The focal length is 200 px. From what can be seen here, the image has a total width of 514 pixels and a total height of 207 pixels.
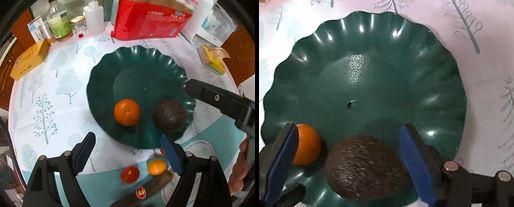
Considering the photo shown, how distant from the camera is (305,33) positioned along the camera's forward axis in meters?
0.28

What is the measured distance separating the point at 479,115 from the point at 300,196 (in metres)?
0.19

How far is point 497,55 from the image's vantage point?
0.675 feet

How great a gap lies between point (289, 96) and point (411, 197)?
19.2cm

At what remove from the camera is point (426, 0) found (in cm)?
24.6

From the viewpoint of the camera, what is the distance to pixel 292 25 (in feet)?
0.96

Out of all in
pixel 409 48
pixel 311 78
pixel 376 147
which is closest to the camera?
pixel 376 147

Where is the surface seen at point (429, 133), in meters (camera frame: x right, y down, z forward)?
(0.042, 0.030, 0.189)

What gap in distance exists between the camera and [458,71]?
187 mm

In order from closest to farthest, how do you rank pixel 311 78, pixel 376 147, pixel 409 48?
pixel 376 147
pixel 409 48
pixel 311 78

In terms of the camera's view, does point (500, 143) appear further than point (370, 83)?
No

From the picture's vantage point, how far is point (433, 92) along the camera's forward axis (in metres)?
0.20

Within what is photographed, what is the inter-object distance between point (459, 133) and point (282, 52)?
0.28 m

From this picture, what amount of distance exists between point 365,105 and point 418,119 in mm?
60

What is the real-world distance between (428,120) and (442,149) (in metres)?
0.03

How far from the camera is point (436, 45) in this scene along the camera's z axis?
0.656ft

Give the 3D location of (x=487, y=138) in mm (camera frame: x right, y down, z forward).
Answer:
(107, 39, 186)

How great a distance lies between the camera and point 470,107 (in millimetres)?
199

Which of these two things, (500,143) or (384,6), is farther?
(384,6)

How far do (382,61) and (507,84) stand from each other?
0.15 meters

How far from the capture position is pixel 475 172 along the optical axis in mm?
181

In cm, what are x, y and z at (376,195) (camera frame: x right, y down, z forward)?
(-0.5, 7.9, 15.6)

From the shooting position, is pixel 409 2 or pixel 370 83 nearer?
pixel 370 83
